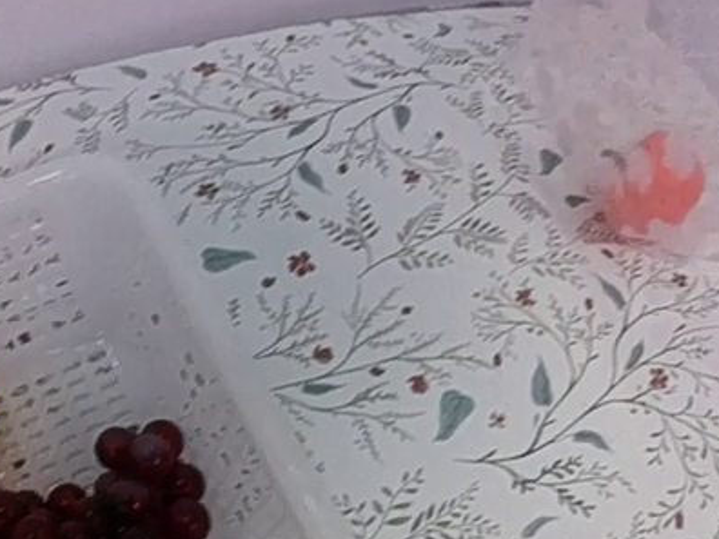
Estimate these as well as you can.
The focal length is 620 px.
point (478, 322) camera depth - 37.0 cm
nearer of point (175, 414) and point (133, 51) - Point (175, 414)
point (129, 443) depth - 24.9 cm
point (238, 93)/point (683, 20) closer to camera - Point (238, 93)
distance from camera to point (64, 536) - 20.9 cm
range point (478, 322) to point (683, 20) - 52.5 cm
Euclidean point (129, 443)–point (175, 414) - 3.1 cm
